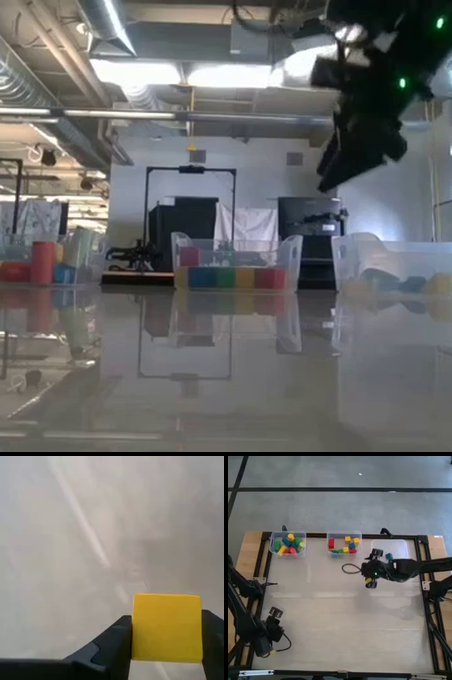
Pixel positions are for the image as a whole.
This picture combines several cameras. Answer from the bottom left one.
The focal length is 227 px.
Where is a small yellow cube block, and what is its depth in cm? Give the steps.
Position in the image: (167, 628)
Opposite edges: (167, 594), (167, 662)
Span in pixels = 662 - 594 = 68 px
Actual span: about 2.7 cm
Depth = focal length * actual span / span in pixels = 227 * 2.7 / 68 = 9.0 cm
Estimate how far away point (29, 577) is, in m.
0.17
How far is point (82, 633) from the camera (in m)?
0.18
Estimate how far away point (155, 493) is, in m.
0.14
